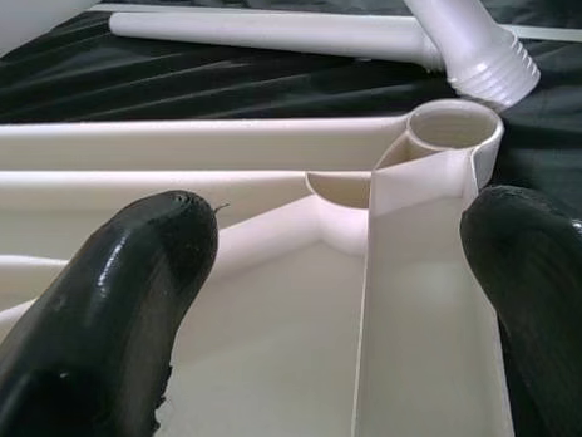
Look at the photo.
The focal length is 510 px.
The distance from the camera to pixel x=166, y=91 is 509 millimetres.
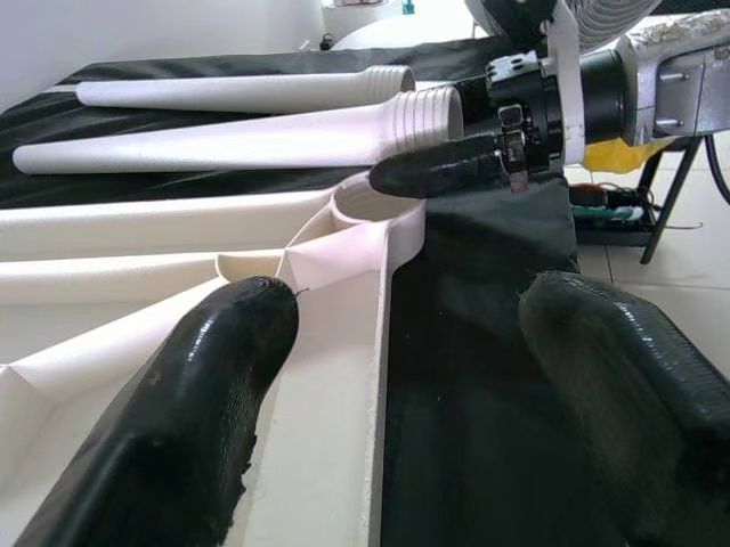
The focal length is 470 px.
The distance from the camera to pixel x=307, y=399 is 226 millimetres.
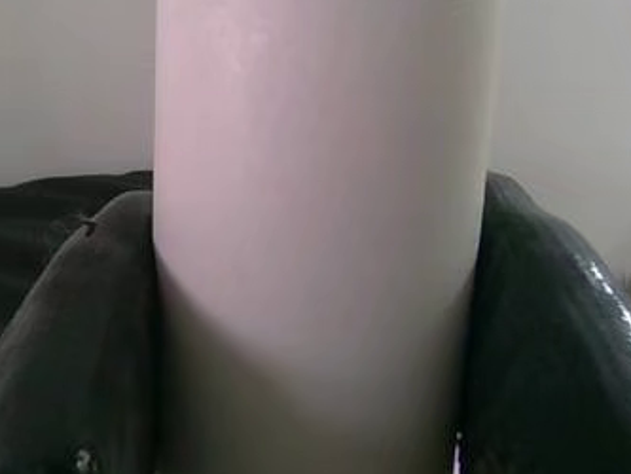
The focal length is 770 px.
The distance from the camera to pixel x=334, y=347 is 71 millimetres.
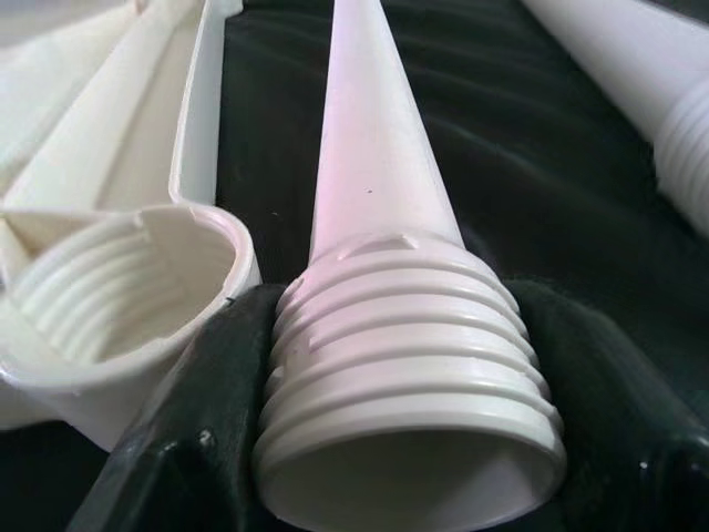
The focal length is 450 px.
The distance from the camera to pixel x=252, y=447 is 63 millimetres.
